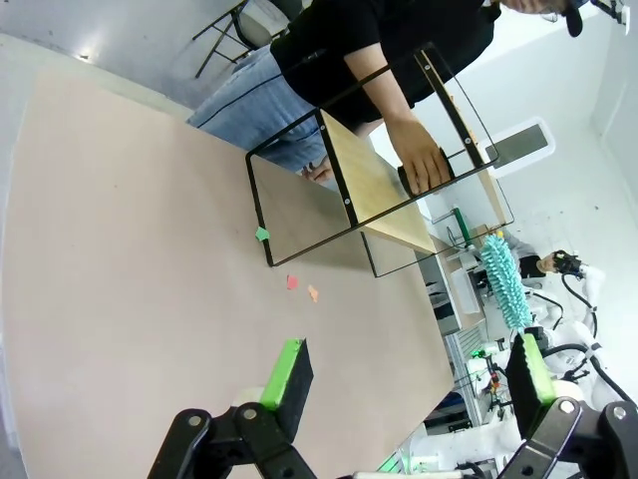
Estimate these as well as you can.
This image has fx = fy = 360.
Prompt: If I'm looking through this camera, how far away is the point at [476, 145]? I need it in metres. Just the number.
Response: 0.406

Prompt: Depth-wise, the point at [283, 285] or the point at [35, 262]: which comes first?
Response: point at [35, 262]

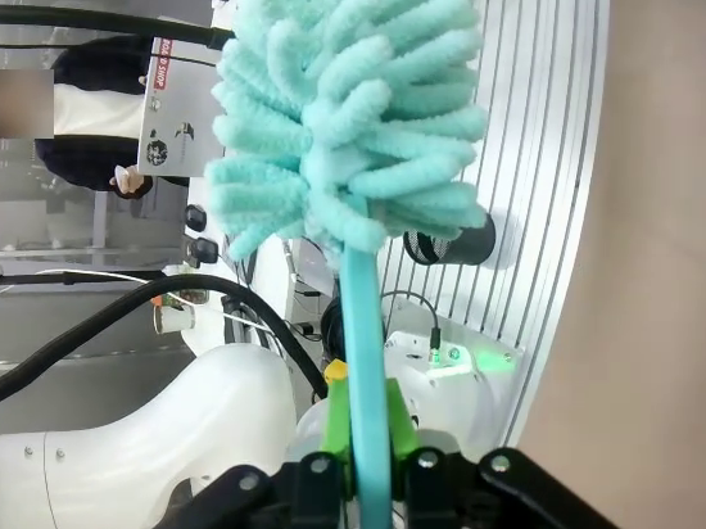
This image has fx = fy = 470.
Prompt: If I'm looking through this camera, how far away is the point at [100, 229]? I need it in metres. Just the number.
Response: 2.341

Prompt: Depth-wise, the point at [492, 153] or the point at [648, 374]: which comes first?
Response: point at [648, 374]

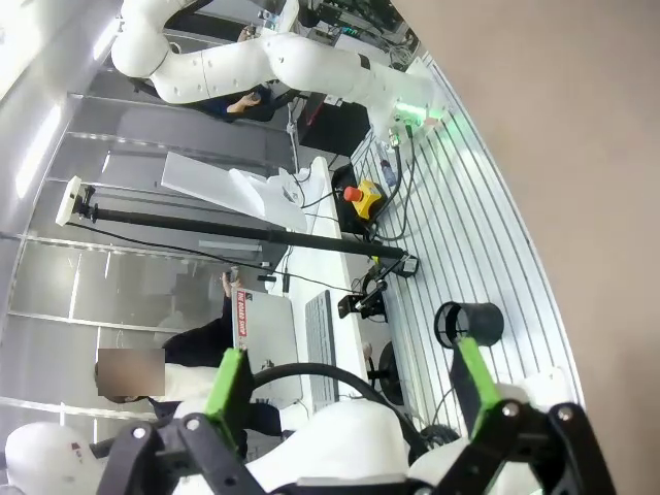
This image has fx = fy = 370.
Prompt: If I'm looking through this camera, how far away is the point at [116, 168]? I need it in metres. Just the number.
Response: 2.926

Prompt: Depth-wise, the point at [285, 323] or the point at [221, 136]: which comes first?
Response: point at [285, 323]

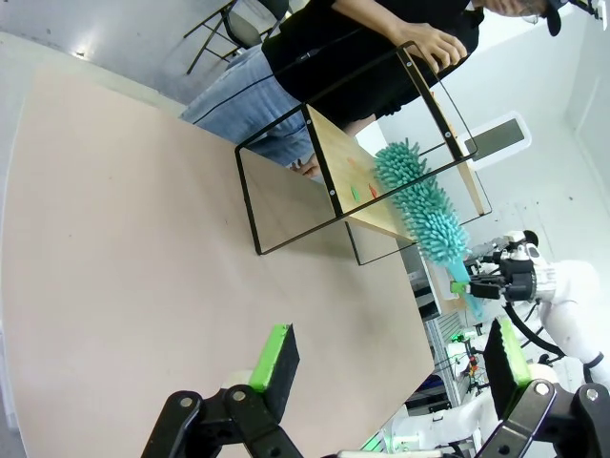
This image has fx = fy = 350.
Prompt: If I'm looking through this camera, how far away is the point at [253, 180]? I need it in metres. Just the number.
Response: 0.635

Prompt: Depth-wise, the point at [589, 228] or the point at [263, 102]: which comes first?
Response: point at [263, 102]

